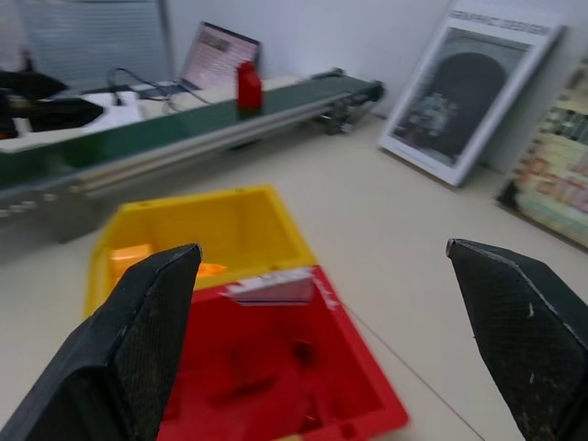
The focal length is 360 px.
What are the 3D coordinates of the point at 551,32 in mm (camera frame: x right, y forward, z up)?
(364, 494, 261)

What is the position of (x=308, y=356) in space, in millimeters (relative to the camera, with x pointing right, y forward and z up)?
(14, 269, -101)

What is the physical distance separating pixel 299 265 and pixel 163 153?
0.258 m

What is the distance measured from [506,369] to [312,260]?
0.637 feet

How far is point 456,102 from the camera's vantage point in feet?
1.873

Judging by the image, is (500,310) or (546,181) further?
(546,181)

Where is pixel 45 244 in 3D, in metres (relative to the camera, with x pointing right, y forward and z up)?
(-0.264, 0.385, -0.027)

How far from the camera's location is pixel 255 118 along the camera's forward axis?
532 mm

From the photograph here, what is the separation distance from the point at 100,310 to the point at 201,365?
0.222m

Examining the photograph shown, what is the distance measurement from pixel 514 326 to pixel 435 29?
2.403ft

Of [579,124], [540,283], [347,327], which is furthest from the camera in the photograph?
[579,124]

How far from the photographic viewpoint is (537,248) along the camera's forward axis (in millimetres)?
458

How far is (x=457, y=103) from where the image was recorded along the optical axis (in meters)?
0.568

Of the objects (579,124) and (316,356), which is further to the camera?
(579,124)

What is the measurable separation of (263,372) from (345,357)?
70 mm

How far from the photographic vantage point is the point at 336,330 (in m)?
0.232

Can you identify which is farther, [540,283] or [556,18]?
[556,18]

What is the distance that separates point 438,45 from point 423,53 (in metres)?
0.085

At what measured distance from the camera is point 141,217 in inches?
12.69

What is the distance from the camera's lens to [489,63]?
0.546m

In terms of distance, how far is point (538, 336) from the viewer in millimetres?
66

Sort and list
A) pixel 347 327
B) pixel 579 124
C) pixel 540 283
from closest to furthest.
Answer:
pixel 540 283
pixel 347 327
pixel 579 124

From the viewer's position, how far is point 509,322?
0.075m
